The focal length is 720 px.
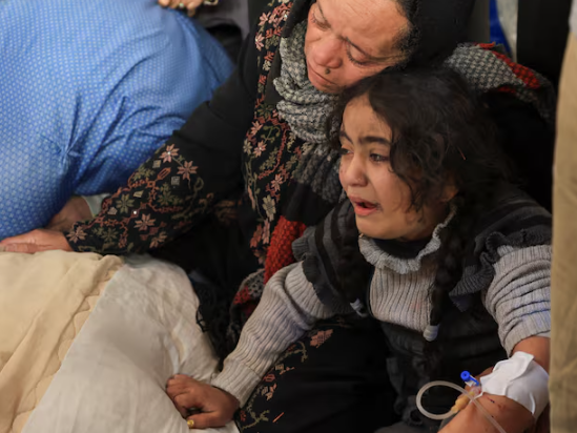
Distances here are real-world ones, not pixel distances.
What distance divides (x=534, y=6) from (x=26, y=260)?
36.6 inches

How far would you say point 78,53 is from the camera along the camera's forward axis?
4.44 feet

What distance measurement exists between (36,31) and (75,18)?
77mm

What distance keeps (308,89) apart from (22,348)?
22.8 inches

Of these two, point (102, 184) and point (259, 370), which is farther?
point (102, 184)

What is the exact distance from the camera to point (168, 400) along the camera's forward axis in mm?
1118

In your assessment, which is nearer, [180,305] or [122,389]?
[122,389]

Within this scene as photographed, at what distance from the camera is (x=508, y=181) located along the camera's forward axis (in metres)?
1.00

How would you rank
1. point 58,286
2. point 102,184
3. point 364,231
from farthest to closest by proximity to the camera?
point 102,184 → point 58,286 → point 364,231

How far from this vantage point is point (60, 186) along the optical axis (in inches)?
54.0

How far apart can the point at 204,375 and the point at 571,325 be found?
2.62 feet

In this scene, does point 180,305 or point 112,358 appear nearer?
point 112,358

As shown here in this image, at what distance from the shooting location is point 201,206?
1373 mm

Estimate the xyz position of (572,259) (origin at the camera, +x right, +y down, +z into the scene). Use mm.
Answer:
(201, 30, 515)

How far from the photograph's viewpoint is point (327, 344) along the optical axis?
1171 mm

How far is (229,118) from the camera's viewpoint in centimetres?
132

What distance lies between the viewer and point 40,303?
1.15m

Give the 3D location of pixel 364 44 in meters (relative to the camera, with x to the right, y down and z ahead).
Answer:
(0.10, -0.24, 1.00)

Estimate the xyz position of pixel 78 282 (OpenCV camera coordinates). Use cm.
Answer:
(-35, 11, 120)

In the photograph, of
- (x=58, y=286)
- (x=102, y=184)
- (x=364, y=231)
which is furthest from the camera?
(x=102, y=184)

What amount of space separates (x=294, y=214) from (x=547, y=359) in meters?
0.49

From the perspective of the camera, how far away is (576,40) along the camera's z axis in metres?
0.45

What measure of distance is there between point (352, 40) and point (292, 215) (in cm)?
33
